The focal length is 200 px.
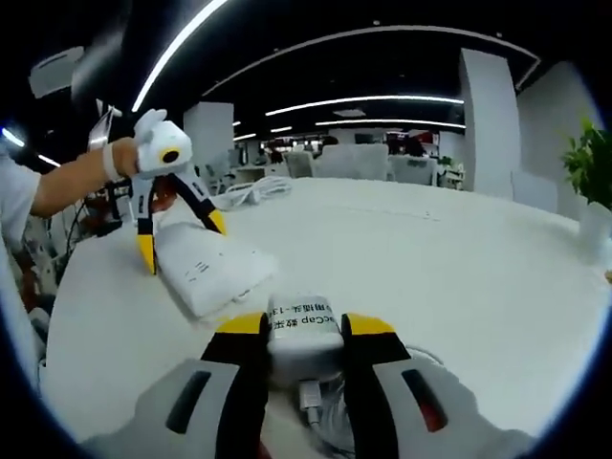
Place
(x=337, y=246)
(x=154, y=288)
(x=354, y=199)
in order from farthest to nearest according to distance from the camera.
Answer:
(x=354, y=199)
(x=337, y=246)
(x=154, y=288)

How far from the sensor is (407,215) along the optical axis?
371 mm

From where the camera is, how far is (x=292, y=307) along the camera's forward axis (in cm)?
10.2

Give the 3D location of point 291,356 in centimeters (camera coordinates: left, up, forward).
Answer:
(0.6, -5.5, 7.5)

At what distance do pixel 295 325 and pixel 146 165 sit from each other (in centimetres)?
24.7

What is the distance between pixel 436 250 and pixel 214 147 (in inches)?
180.99

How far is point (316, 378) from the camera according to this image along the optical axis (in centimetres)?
7.7

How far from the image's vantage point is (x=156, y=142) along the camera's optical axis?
17.8cm

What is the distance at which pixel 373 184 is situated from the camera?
0.815 meters

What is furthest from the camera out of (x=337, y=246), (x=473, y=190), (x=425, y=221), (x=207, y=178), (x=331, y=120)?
(x=331, y=120)

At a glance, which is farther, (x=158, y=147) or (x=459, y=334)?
(x=158, y=147)

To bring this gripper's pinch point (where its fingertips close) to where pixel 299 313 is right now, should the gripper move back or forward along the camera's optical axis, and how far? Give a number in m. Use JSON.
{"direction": "back", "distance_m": 0.030}

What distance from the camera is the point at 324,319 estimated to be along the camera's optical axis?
0.307 feet

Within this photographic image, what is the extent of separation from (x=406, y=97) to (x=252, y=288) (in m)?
5.029

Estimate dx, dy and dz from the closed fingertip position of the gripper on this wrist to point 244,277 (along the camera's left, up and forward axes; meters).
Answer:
(0.064, 0.013, 0.039)

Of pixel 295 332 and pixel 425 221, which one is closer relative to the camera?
pixel 295 332

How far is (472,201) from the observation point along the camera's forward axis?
0.505m

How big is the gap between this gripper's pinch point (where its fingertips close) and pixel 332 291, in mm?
42

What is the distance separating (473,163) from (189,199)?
2688 millimetres

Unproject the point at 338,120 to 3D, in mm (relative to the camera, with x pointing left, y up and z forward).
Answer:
(-796, 2652, 4410)

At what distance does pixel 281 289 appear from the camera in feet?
0.572

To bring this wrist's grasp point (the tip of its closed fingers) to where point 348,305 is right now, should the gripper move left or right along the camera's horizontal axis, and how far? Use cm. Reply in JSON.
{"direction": "right", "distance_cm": 2.2}

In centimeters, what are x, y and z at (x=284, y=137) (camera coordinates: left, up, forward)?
(52.5, 229.0, 465.7)

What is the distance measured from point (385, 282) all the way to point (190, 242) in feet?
0.692

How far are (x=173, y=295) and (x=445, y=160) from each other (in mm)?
5271

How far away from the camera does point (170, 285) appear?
17.5cm

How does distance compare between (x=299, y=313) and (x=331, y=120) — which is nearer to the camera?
(x=299, y=313)
